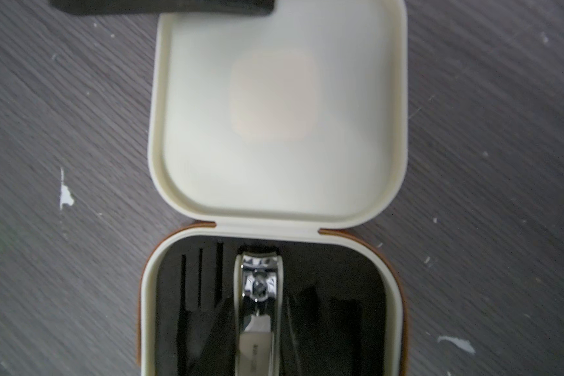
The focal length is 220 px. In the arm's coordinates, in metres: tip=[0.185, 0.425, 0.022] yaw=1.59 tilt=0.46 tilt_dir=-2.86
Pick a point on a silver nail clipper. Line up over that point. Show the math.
Silver nail clipper: at (257, 282)
Where the gripper would land: (267, 306)
Gap right in the image: about -0.003 m
Gap up in the image: about 0.016 m
Image right, in the arm's axes = (cos(yaw), sin(yaw)) = (cos(1.59), sin(1.59)) = (-0.019, 1.000)
Image up, in the arm's axes = (-sin(yaw), cos(yaw)) = (-1.000, -0.019)
Move = gap right * image right + gap up * image up = -0.003 * (-0.019, 1.000) + 0.016 * (-1.000, -0.019) = (-0.016, -0.003) m
Goal = tip + move = (0.185, 0.425) + (-0.016, -0.003) = (0.169, 0.422) m
Length of the move = sqrt((-0.016)^2 + (-0.003)^2) = 0.016 m
Lined up before moving (within 0.02 m)? 0.016 < 0.02, so yes
